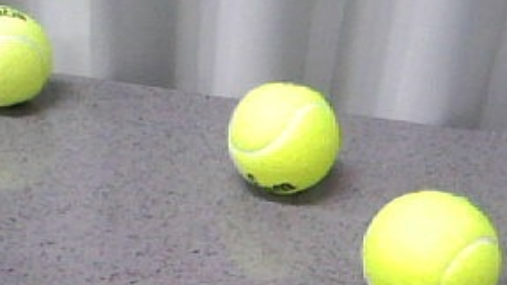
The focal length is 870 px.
- What gripper opening do I need for the Wilson tennis ball near (282, 133) in centimetres? Roughly is fine. Number only.
= 7
- Find the distance between the Wilson tennis ball near (282, 133) and the camera. Measure in centimetres. Roughly is fine. Number only.
= 50
